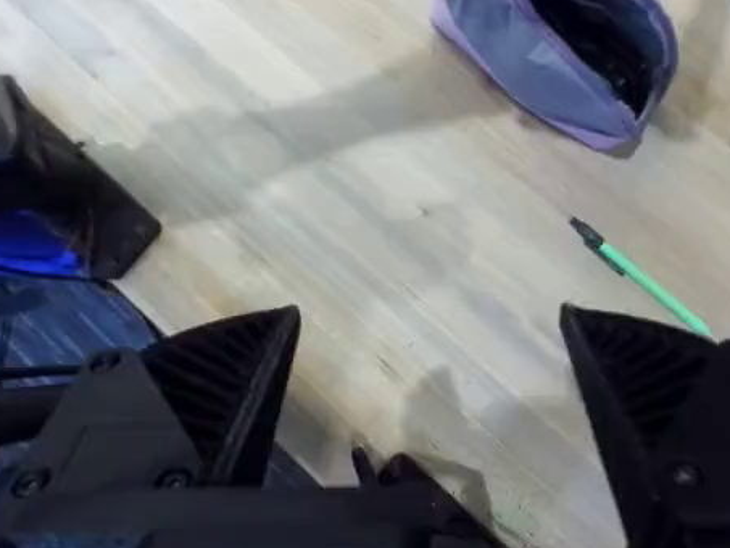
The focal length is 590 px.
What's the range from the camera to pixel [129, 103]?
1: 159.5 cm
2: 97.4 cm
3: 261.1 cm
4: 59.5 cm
4
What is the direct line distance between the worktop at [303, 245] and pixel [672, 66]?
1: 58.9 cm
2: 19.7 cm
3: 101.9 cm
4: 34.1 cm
4
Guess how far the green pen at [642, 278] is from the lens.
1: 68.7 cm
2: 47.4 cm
2
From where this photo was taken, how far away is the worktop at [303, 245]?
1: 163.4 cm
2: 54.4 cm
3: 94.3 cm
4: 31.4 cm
2
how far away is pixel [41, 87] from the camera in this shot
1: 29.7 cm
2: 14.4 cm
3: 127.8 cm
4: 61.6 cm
4
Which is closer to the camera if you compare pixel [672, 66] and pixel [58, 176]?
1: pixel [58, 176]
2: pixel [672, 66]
2
